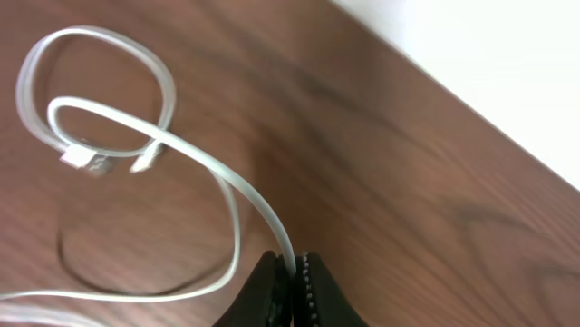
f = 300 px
1. Compute the depth of pixel (344, 32) in camera coordinates. A rough figure will do. Say it as you would aloud.
Ten inches.
2. closer one? pixel (199, 42) / pixel (96, 271)
Pixel (96, 271).
3. does pixel (555, 268) exceed 19 inches in distance from the camera
(yes/no)
No.
